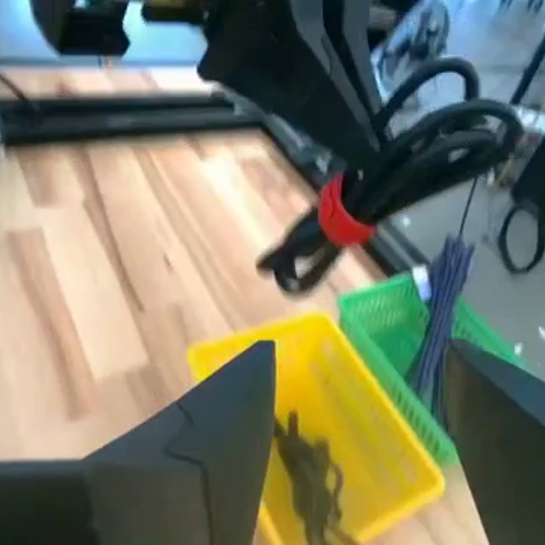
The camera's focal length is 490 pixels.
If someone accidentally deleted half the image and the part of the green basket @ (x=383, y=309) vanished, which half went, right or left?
Right
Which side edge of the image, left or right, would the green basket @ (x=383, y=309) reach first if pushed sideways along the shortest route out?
Right
